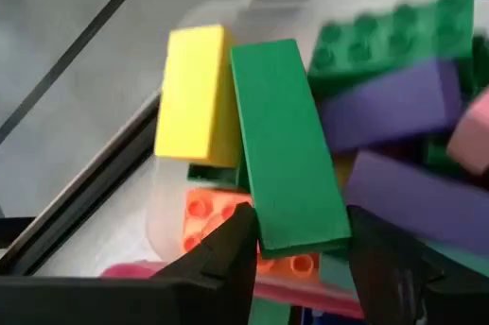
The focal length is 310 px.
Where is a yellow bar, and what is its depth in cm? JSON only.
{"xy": [196, 95], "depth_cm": 13.9}
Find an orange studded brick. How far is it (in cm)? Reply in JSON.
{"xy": [207, 209], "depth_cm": 13.4}
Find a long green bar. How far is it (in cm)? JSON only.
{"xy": [288, 146], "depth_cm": 11.1}
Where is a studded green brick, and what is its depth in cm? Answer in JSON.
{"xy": [394, 34], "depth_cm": 12.5}
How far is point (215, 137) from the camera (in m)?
0.14
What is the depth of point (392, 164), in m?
0.12
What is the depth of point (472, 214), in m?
0.11
